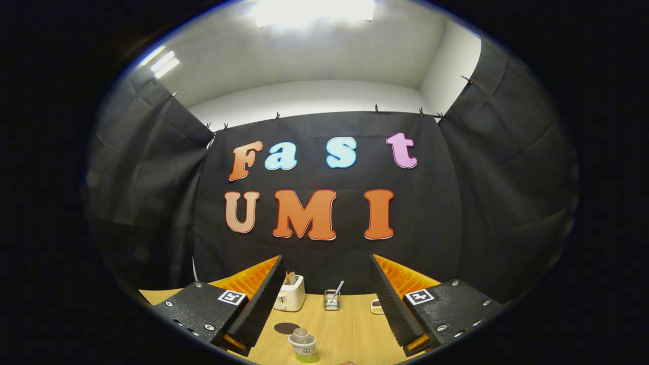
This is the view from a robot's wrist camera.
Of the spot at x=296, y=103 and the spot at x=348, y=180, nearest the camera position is the spot at x=348, y=180.
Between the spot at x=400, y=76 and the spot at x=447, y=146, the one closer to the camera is the spot at x=447, y=146.
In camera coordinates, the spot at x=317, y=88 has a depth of 1.67 m.
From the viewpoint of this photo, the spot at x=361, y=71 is 1.57 m away.
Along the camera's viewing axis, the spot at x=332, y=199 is 0.81 m out.
